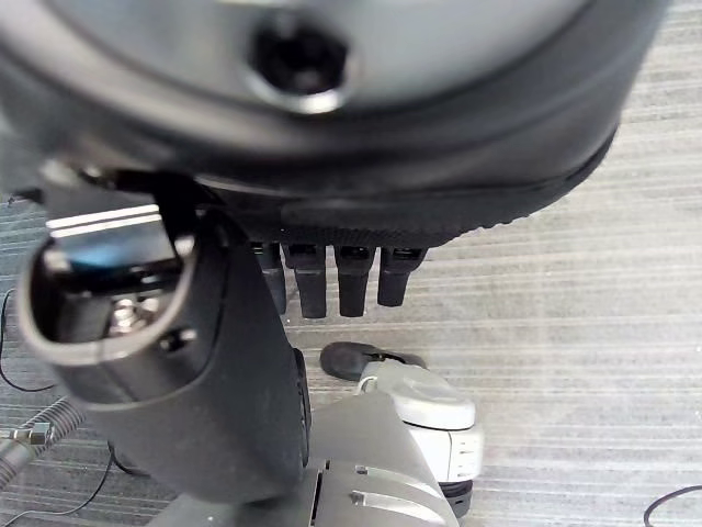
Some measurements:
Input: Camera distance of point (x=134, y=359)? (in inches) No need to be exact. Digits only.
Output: 2
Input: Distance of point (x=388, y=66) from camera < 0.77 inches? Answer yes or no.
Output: no
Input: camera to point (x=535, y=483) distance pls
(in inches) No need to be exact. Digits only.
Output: 21
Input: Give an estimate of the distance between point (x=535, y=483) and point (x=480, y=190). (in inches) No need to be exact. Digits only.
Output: 25
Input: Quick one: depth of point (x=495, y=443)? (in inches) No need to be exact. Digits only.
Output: 22
